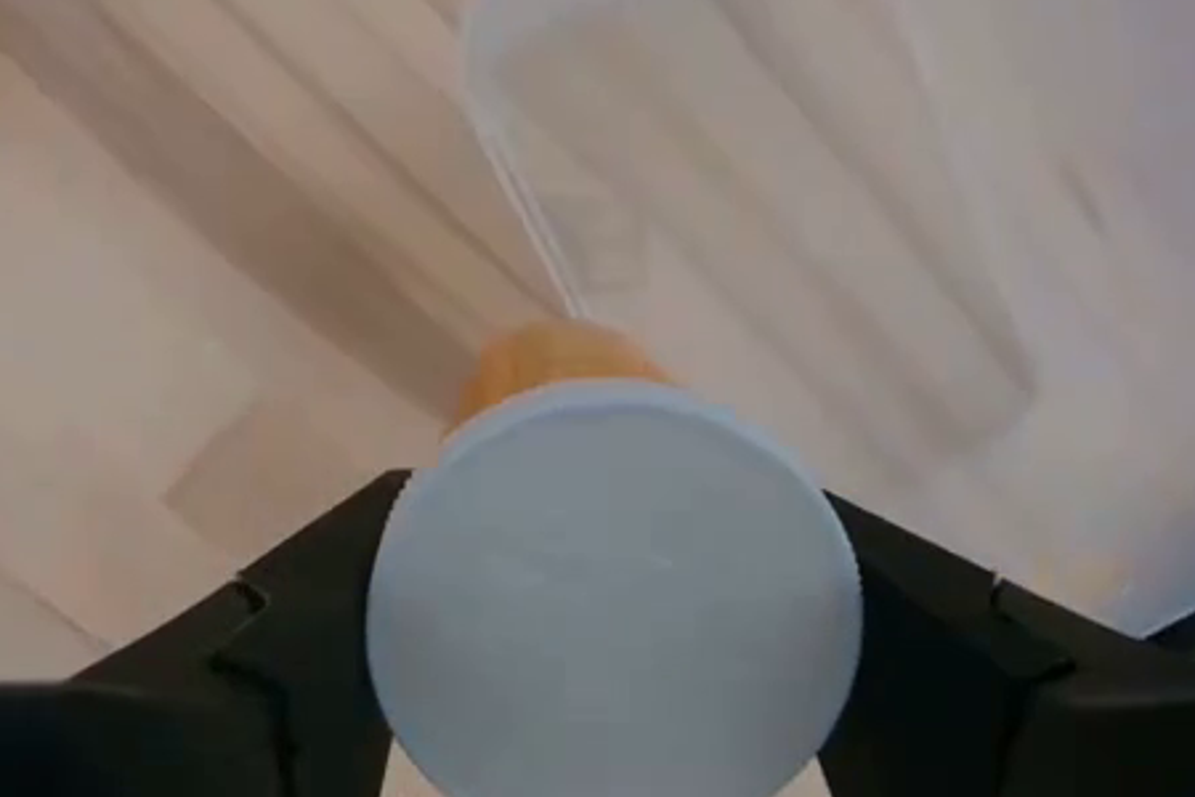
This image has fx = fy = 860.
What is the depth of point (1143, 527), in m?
0.284
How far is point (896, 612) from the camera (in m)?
0.074
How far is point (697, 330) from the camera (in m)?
0.253
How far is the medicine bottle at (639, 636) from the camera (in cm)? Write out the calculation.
Actual size ≈ 4.5 cm
Opposite edges: (409, 483), (814, 753)
Size in the image = √((814 - 409)² + (753 - 483)²) = 487 px
Distance = focal length · actual size / size in the image = 860 · 4.5 / 487 = 7.9 cm
